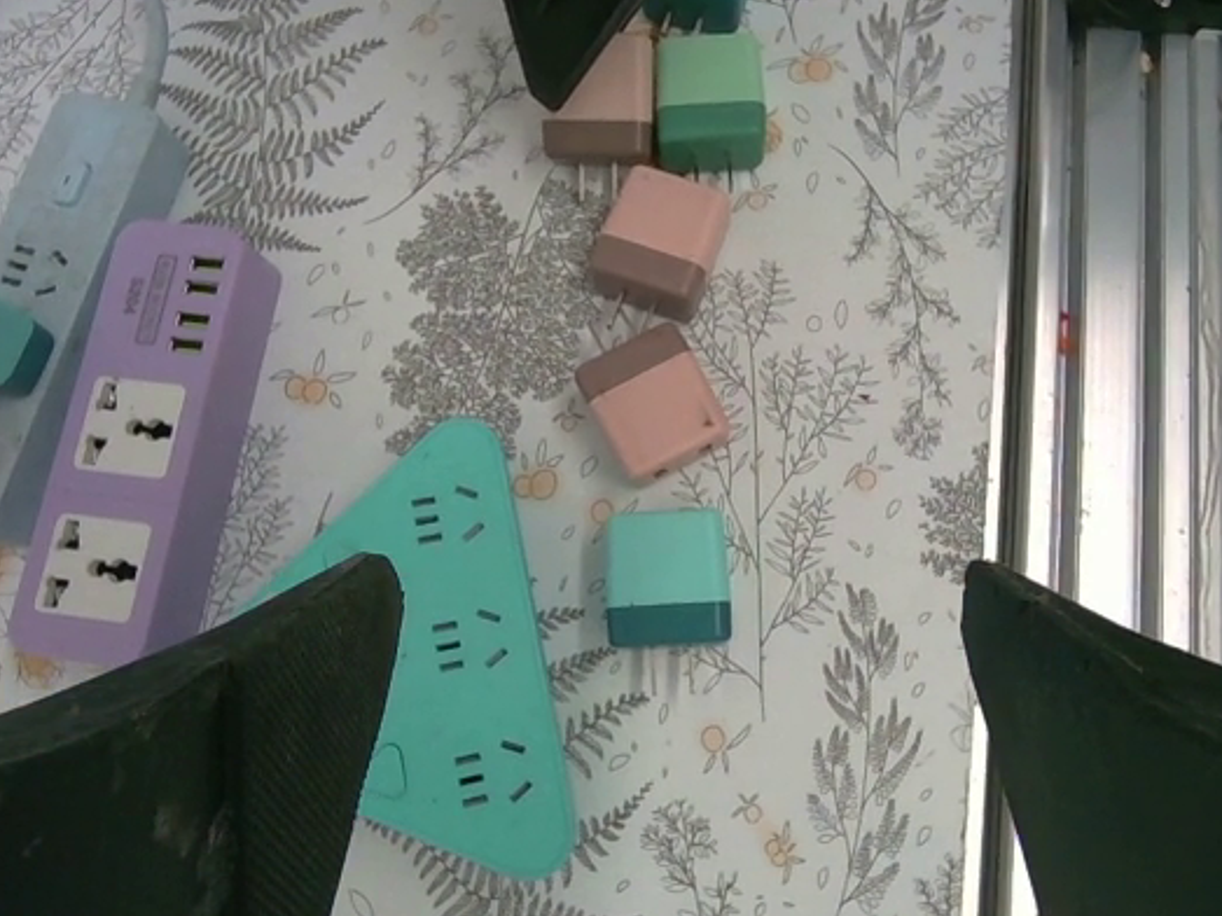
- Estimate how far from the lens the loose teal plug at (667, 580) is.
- 30.3 centimeters
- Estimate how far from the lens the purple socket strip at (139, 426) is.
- 31.9 centimeters
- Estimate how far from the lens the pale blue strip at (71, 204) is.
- 33.8 centimeters
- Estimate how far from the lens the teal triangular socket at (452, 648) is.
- 29.4 centimeters
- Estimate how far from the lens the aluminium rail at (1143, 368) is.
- 34.1 centimeters
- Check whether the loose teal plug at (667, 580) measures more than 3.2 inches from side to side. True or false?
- false
